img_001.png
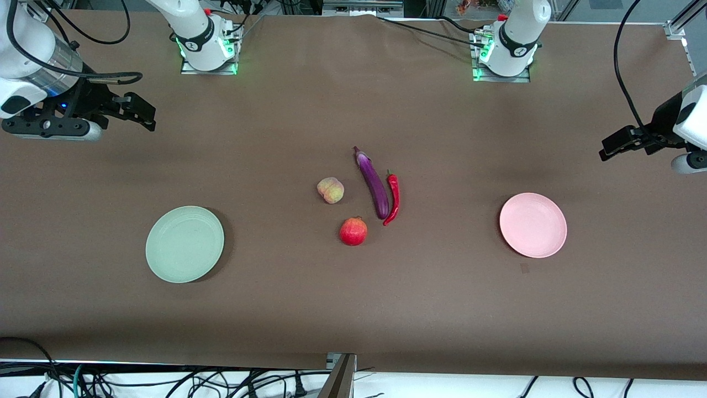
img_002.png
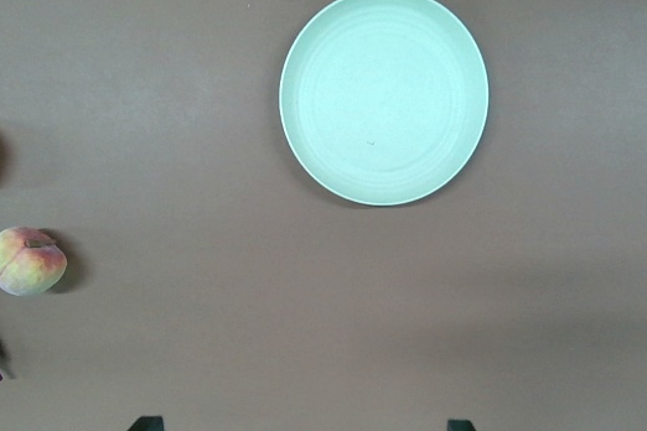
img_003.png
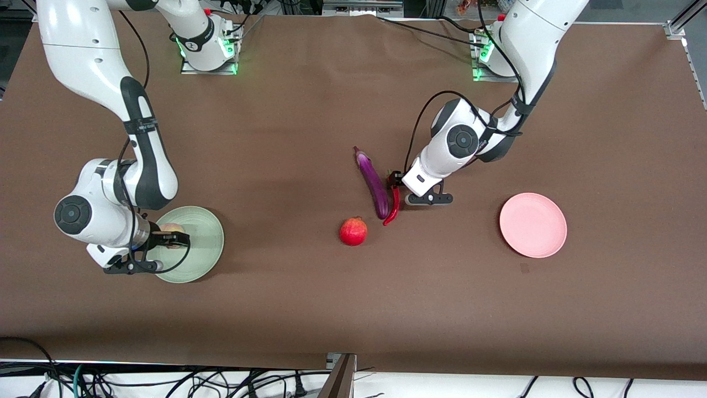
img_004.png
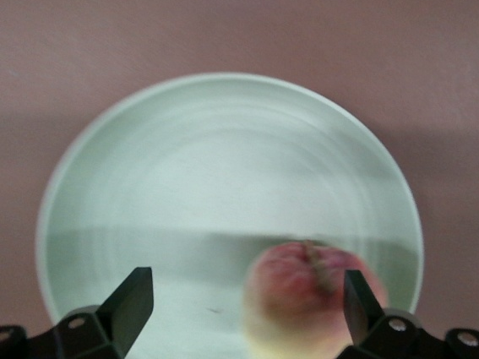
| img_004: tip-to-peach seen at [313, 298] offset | right: 3.2 cm, down: 1.2 cm, back: 0.1 cm |
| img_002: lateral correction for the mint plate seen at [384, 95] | right |
